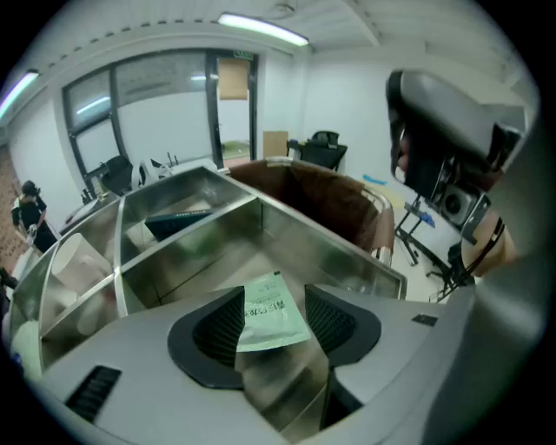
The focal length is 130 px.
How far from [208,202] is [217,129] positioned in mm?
2644

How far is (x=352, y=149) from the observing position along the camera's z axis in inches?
83.33

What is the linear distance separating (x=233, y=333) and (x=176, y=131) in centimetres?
285.5

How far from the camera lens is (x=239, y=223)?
0.715 feet

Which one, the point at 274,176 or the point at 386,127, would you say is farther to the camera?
the point at 386,127

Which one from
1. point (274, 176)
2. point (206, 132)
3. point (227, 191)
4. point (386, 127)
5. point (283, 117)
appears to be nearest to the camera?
point (227, 191)

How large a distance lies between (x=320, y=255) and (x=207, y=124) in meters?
2.89

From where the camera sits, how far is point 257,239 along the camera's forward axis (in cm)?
25.0

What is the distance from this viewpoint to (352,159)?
2188 millimetres

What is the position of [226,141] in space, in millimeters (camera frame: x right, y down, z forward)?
(-1061, -1677, 2357)

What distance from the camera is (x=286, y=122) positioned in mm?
2756

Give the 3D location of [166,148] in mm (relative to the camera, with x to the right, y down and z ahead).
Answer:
(-1928, -1289, 1687)

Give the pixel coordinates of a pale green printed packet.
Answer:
[271,318]

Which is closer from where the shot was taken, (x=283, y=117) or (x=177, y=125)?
(x=177, y=125)

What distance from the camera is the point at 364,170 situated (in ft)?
6.78

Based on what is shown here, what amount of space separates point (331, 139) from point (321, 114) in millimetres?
1777

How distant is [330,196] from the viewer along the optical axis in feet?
1.46

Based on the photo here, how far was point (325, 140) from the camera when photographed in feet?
4.18
